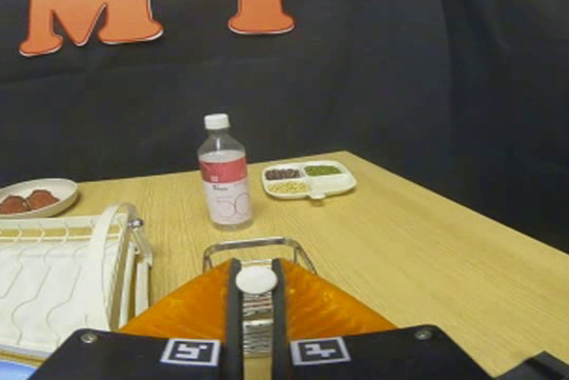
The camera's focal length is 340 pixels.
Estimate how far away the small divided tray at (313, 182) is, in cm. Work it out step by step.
Actual size ~ 16.6 cm
Edge pixels: (261, 180), (354, 180)
Apparent size = 354 - 261 = 93 px
Depth = focal length * actual size / apparent size = 340 * 16.6 / 93 = 60.7 cm
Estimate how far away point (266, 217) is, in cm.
49.3
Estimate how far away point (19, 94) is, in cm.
65.0
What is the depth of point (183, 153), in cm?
75.6
